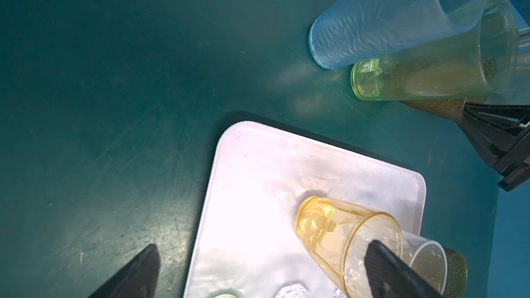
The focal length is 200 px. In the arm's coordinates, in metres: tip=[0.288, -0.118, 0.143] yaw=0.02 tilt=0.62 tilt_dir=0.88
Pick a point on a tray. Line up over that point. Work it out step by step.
Tray: at (273, 168)
Going straight down, the gripper lands at: (207, 187)
Offset right in the picture: about 0.077 m
Offset up in the picture: about 0.012 m
Picture right, in the arm's axes = (cos(yaw), sin(yaw)) = (cos(0.02), sin(0.02)) = (1.000, 0.020)
Picture up, in the arm's axes = (-sin(yaw), cos(yaw)) = (-0.020, 1.000)
Move = offset right * picture right + offset up * picture up = 0.077 * (1.000, 0.020) + 0.012 * (-0.020, 1.000) = (0.077, 0.014) m
Goal = tip + move = (0.288, -0.118) + (0.077, 0.014) = (0.365, -0.104) m
Distance to move = sqrt(0.077^2 + 0.014^2) = 0.078 m
Lined up to begin with (within 0.02 m)? 0.078 >= 0.02, so no
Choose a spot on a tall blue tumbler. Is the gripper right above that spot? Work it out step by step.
Tall blue tumbler: at (415, 2)
Going straight down, the gripper lands at: (207, 187)
Offset right in the picture: about 0.125 m
Offset up in the picture: about 0.141 m
Picture right, in the arm's axes = (cos(yaw), sin(yaw)) = (cos(0.02), sin(0.02)) = (1.000, 0.020)
Picture up, in the arm's axes = (-sin(yaw), cos(yaw)) = (-0.020, 1.000)
Move = offset right * picture right + offset up * picture up = 0.125 * (1.000, 0.020) + 0.141 * (-0.020, 1.000) = (0.122, 0.143) m
Goal = tip + move = (0.288, -0.118) + (0.122, 0.143) = (0.410, 0.025) m
Distance to move = sqrt(0.122^2 + 0.143^2) = 0.188 m
Lined up (within 0.02 m)? 0.188 >= 0.02, so no
